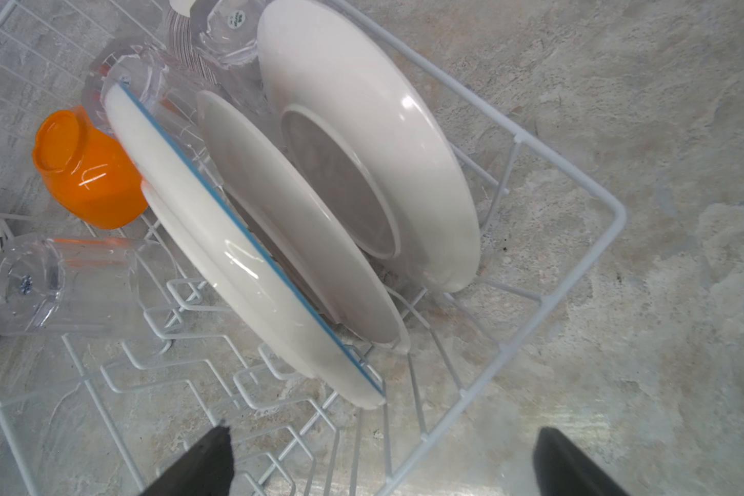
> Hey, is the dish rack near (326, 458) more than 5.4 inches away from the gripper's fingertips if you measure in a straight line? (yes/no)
yes
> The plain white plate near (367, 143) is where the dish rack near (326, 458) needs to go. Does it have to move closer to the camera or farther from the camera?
closer
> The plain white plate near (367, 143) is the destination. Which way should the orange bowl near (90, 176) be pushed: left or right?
right
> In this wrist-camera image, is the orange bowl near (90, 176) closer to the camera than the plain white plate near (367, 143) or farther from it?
farther
